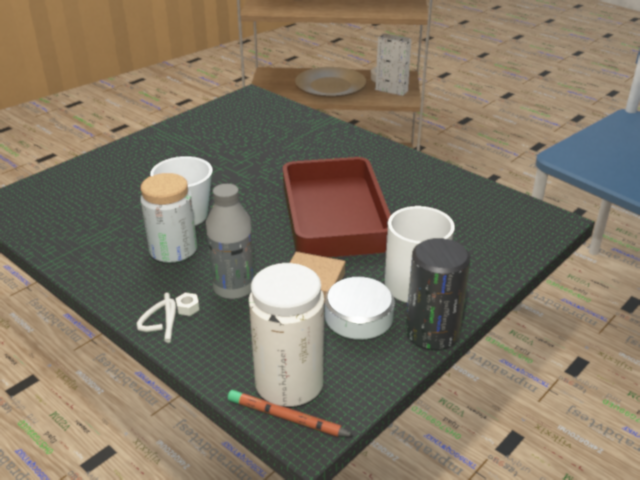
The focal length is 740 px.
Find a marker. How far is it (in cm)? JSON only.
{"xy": [288, 414], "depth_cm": 79.1}
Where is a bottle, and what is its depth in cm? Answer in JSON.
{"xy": [230, 244], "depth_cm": 91.4}
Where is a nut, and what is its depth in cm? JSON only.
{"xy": [187, 304], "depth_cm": 93.3}
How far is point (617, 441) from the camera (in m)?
1.641
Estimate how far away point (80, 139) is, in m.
2.796
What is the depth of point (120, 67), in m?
3.278
